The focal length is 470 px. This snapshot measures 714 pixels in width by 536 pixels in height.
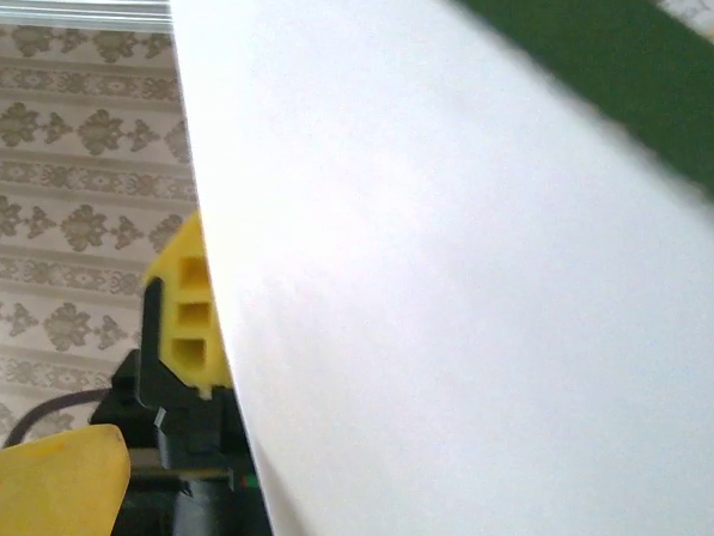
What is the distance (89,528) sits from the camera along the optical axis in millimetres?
81

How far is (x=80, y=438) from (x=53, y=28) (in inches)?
32.69

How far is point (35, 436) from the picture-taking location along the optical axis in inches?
25.38

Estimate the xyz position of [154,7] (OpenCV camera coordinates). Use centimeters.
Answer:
(-28.4, -36.6, 64.8)

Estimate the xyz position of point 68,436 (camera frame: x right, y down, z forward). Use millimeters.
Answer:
(-53, 31, 84)

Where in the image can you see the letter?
(446, 316)

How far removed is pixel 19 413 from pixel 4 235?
10.12 inches

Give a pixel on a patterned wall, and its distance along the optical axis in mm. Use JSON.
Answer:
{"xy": [63, 163], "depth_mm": 672}

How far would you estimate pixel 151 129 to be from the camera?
665mm

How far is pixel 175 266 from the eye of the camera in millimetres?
144

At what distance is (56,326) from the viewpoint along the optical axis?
0.65 meters

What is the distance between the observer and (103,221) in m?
0.66

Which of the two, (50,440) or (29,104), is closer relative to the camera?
(50,440)

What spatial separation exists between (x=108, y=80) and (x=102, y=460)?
29.14 inches

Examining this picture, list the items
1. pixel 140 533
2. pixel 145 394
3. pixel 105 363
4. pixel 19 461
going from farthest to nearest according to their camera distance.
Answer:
pixel 105 363
pixel 140 533
pixel 145 394
pixel 19 461

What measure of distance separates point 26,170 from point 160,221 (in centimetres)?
22.6

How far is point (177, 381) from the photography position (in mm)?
141

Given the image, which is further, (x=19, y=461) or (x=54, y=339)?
(x=54, y=339)

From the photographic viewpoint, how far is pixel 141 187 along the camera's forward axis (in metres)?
0.66
